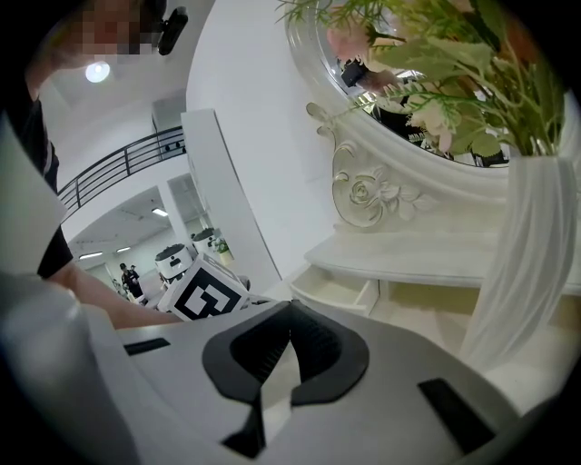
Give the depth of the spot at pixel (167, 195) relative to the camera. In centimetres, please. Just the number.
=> 196.4
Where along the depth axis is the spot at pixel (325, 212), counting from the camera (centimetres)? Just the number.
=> 40.6
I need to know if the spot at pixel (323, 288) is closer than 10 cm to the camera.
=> No.
